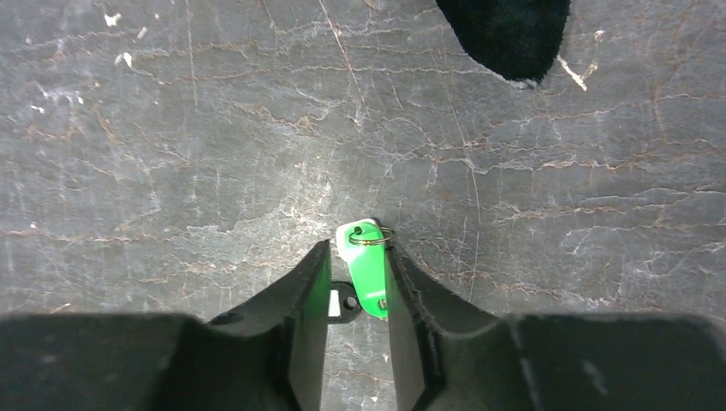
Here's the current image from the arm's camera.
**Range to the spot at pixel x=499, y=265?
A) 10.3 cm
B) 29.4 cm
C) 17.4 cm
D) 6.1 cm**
C) 17.4 cm

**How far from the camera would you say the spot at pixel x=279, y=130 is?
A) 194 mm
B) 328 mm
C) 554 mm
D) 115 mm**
A) 194 mm

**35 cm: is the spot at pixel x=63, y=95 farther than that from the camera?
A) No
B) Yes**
A) No

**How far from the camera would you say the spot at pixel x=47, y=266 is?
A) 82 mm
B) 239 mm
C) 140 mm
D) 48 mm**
B) 239 mm

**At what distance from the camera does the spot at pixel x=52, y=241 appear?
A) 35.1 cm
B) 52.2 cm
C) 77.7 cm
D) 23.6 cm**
D) 23.6 cm

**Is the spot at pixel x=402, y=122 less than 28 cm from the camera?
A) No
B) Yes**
B) Yes

